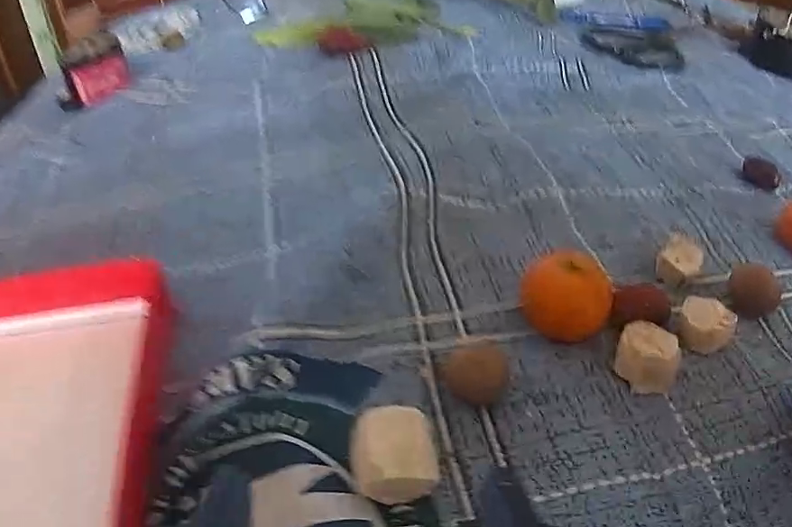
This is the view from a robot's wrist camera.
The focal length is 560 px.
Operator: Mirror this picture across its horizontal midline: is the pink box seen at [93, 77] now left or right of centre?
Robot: left
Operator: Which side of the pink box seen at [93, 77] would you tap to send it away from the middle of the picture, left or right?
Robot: right
